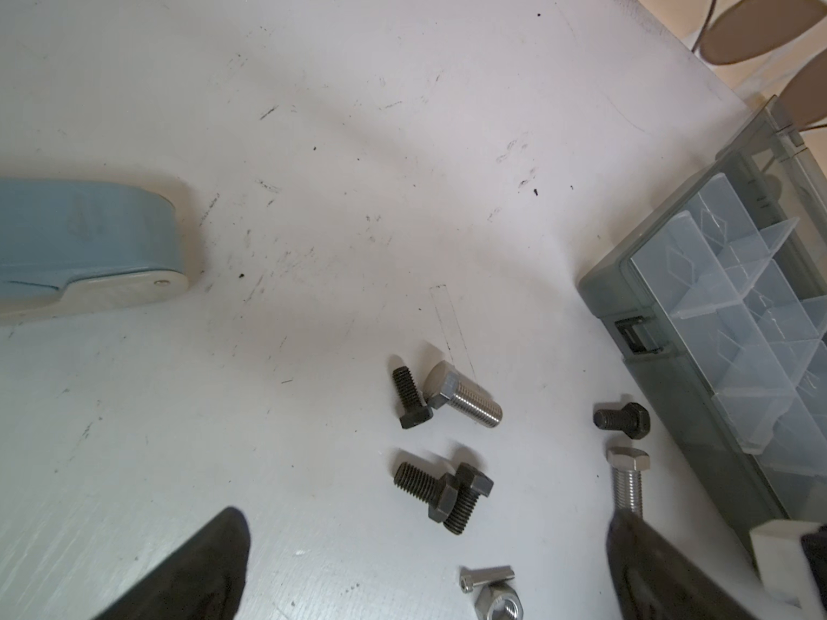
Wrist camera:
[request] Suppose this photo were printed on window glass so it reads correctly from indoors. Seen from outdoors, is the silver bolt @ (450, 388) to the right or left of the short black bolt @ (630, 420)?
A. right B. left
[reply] A
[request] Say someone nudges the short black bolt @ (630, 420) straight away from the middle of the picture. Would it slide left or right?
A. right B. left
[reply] A
